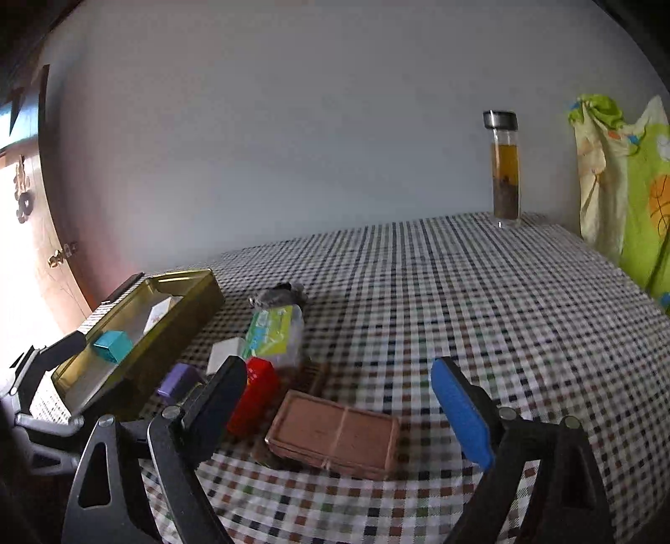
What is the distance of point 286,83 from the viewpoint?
380 mm

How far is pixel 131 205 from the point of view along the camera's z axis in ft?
1.81

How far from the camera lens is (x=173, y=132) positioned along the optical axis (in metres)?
0.44

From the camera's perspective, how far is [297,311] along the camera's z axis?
9.99 inches

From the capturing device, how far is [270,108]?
1.346 ft

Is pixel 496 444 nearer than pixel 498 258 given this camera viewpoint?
Yes

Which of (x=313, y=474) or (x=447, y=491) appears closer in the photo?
(x=447, y=491)

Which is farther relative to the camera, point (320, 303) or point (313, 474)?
point (320, 303)

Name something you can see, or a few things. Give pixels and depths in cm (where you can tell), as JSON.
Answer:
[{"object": "gold tin tray", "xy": [183, 318], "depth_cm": 27.5}, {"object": "teal block", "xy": [112, 345]}]

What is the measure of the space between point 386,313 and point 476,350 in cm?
10.1

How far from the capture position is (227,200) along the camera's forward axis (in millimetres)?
526

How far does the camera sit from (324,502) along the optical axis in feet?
0.37

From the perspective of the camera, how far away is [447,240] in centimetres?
38.3

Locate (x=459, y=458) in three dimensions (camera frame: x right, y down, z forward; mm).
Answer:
(74, 105, 119)

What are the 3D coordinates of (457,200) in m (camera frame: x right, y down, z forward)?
(0.244, -0.179, 0.466)

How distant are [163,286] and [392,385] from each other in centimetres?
42.6

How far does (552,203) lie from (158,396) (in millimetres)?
777

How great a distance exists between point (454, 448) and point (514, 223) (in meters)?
0.42
